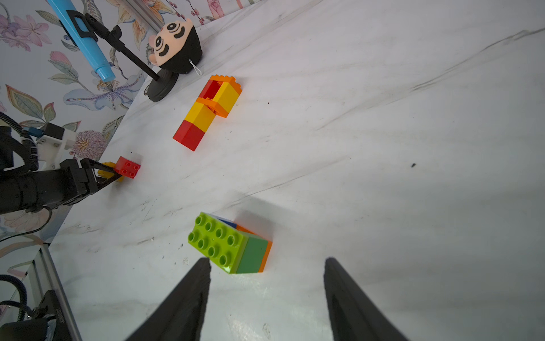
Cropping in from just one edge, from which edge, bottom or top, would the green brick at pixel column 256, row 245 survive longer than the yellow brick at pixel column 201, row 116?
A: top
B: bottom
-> A
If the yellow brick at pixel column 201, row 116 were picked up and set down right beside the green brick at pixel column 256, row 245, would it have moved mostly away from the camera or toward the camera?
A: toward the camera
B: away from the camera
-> A
